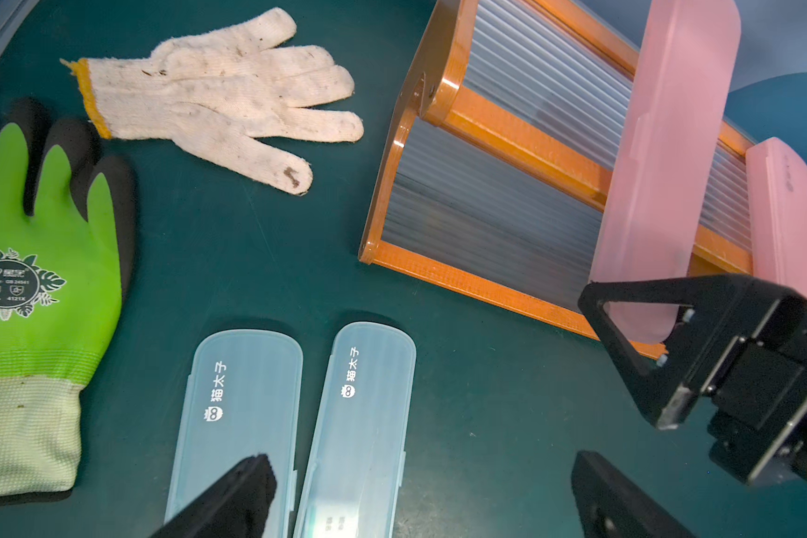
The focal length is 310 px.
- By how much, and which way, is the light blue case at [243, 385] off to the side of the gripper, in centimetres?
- 13.3 centimetres to the left.
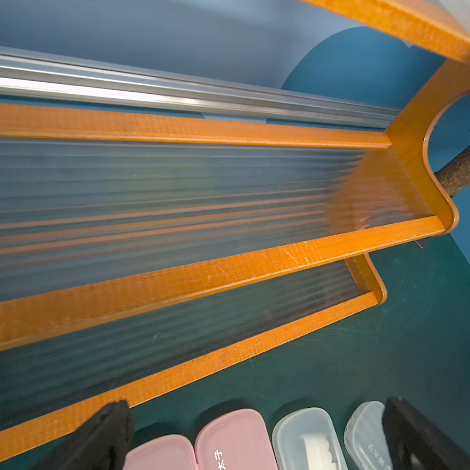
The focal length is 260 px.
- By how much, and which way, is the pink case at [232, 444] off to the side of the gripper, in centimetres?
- 2.5 centimetres to the left.
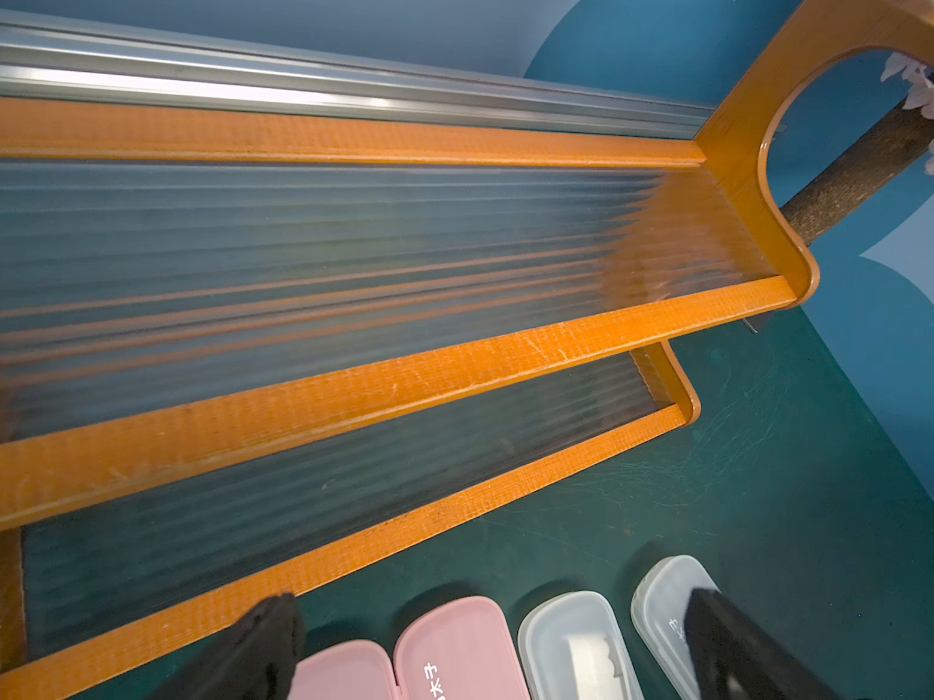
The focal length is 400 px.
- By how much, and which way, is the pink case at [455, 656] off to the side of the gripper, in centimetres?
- 2.4 centimetres to the left.
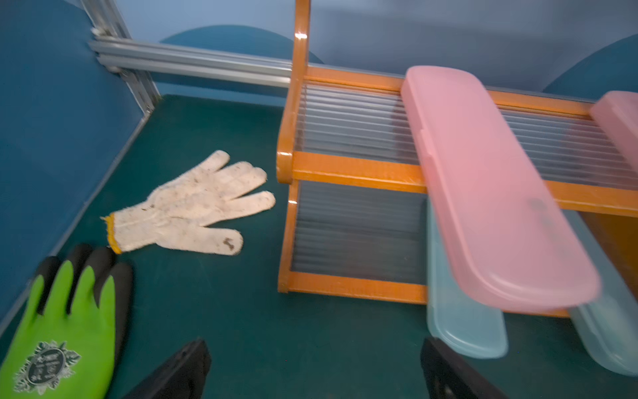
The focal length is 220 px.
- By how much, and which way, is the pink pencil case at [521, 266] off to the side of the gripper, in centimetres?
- 11.2 centimetres to the right.
